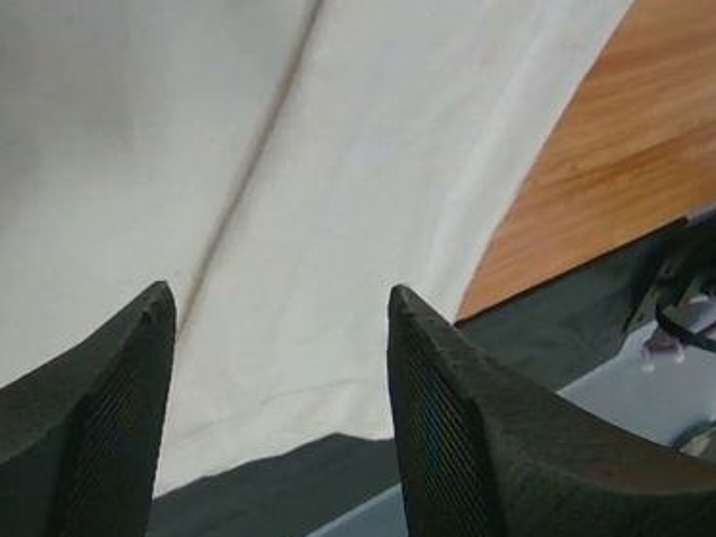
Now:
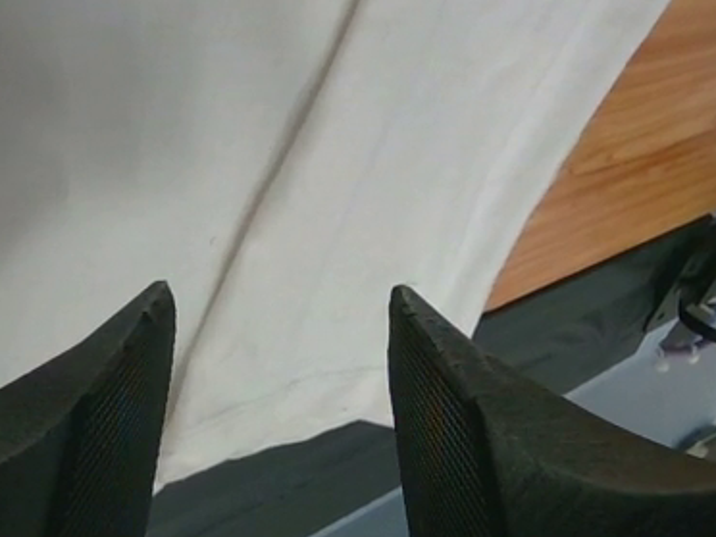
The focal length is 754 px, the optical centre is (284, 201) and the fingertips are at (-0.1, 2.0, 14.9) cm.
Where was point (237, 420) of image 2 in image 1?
[211, 438]
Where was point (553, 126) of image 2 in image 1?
[509, 149]
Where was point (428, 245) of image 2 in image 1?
[394, 264]
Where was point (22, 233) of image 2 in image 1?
out of view
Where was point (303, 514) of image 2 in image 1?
[286, 523]
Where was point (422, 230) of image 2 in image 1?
[386, 251]
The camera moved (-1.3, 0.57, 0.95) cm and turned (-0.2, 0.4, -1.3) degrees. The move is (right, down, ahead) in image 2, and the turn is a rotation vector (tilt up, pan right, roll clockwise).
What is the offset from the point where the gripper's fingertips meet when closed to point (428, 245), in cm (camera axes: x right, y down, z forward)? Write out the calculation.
Match in image 1: (394, 264)
Lens distortion: small
With the camera's turn undone = (394, 264) rotated by (0.2, -0.4, 1.3) degrees = (387, 264)
Parallax in x = 387 - 428 = -41 px
Pixels from centre = 387 - 284 = 103 px
Depth = (focal length * move right - pixels from centre * move ahead) / parallax = (754 * (-1.3) - 103 * 0.95) / (-41) = (-980.2 - 97.85) / (-41) = -1078.05 / (-41) = 26.3 cm
Right of the camera = (x - centre x) * depth / focal length = (428 - 284) * 26.3 / 754 = 5.0 cm
Down from the camera = (y - centre y) * depth / focal length = (245 - 201) * 26.3 / 754 = 1.5 cm
From the fingertips = (right, down, depth) - fingertips = (5.0, 1.5, 26.3) - (-0.1, 2.0, 14.9) = (5.1, -0.5, 11.4) cm
Between the fingers? no
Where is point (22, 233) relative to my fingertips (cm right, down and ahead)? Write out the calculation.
Match in image 1: out of view, so can't triangulate
Depth by eye: about 17.0 cm
Right of the camera = (x - centre x) * depth / focal length = (22 - 284) * 17.0 / 754 = -5.9 cm
Down from the camera = (y - centre y) * depth / focal length = (233 - 201) * 17.0 / 754 = 0.7 cm
From the fingertips = (right, down, depth) - fingertips = (-5.9, 0.7, 17.0) - (-0.1, 2.0, 14.9) = (-5.8, -1.3, 2.1) cm
Between the fingers? no
